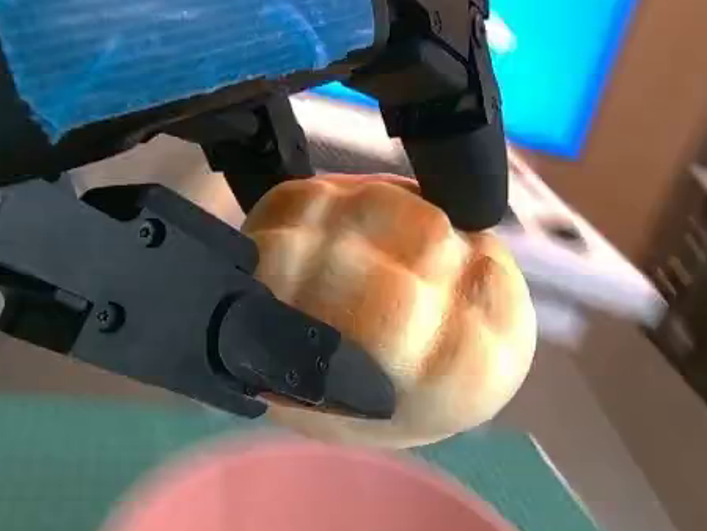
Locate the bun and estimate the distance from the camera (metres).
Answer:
[399, 305], 0.138 metres

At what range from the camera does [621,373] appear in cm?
255.7

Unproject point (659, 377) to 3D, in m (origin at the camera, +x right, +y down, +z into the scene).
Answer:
(1.328, 0.489, 2.628)

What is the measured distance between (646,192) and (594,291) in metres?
2.182

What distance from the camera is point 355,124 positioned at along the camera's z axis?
1416mm

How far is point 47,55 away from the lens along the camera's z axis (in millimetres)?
52

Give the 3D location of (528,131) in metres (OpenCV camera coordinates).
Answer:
(0.318, -0.244, 1.092)

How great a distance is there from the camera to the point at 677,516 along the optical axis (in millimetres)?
1779

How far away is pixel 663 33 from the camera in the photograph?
2706 mm

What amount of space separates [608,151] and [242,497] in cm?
295.3

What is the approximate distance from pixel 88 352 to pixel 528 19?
1086mm

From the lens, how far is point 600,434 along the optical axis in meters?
2.058

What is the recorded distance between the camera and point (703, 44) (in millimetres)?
2660

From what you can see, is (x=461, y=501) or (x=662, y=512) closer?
(x=461, y=501)

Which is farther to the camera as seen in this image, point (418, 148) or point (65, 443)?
point (65, 443)

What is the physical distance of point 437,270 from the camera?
146 mm

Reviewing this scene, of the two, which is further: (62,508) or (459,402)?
(62,508)

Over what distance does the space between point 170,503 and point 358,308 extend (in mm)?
162
